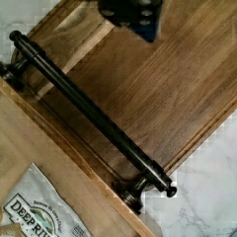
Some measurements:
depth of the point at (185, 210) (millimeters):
458
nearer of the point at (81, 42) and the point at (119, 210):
point at (119, 210)
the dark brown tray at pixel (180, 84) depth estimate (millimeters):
460
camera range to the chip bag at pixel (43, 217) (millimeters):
419
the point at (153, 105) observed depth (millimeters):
461
